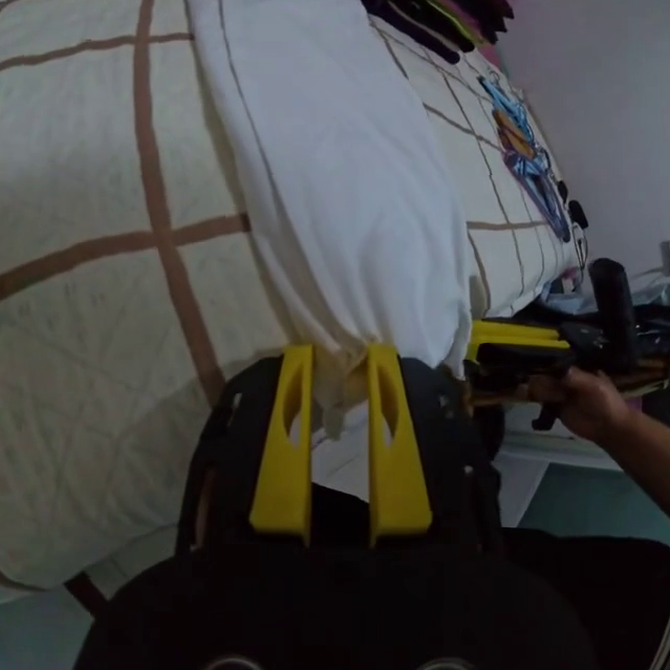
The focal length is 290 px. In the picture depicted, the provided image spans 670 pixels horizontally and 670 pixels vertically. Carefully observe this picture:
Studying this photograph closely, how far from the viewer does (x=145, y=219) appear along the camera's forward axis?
6.58 inches

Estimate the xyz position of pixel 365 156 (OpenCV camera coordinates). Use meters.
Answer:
(0.031, -0.181, 0.269)

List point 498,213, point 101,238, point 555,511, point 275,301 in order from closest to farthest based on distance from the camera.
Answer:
point 101,238, point 275,301, point 498,213, point 555,511

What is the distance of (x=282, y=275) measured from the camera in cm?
21.2

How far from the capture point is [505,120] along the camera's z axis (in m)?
0.765

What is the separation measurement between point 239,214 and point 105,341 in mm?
131

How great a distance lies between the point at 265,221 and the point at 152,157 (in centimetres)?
10.3

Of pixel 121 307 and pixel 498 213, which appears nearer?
pixel 121 307

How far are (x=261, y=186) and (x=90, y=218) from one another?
12.5 centimetres

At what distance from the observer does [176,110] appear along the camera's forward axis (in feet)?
0.599

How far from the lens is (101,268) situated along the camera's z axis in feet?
0.485

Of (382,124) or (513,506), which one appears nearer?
(382,124)

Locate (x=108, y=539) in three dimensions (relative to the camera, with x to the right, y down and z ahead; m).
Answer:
(-0.156, 0.137, 0.134)

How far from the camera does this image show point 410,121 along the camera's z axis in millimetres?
331

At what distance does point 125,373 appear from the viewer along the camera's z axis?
0.152 metres

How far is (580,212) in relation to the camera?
1.339 meters

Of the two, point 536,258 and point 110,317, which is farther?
point 536,258

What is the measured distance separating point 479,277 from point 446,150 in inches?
9.42

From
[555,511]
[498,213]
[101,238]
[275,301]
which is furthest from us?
[555,511]

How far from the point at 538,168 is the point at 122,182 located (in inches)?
44.63

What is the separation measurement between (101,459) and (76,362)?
0.061 m

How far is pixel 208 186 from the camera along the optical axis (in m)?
0.195

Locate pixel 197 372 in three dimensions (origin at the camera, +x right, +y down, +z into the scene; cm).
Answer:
(-9.0, 2.4, 18.0)
